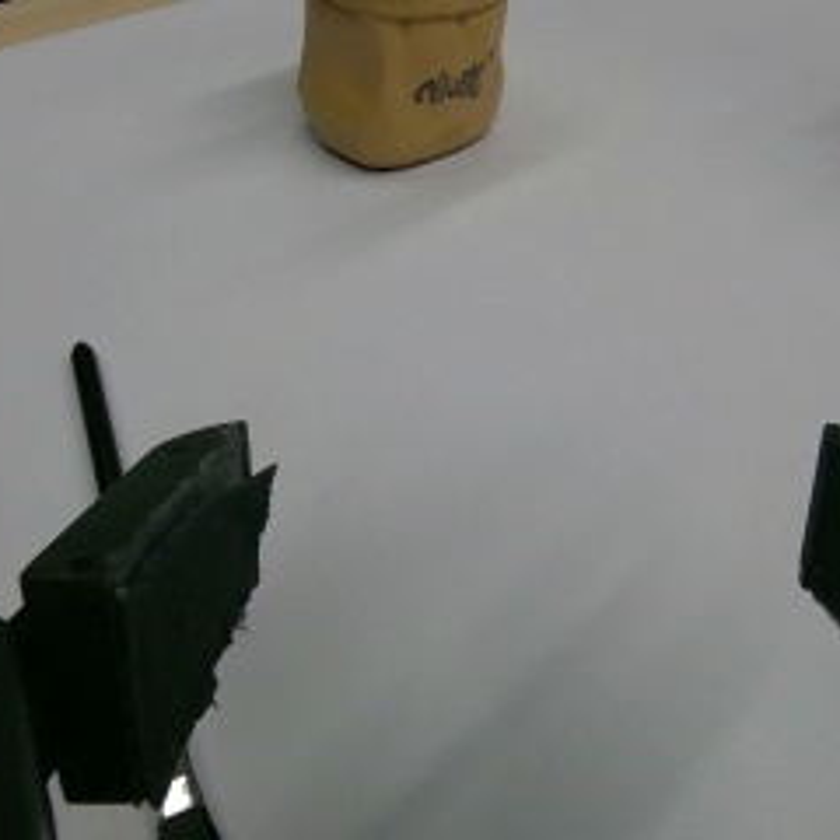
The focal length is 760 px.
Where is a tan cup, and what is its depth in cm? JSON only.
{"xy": [400, 61], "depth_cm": 27.3}
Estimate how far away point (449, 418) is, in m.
0.230
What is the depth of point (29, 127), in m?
0.309
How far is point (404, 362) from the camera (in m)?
0.243
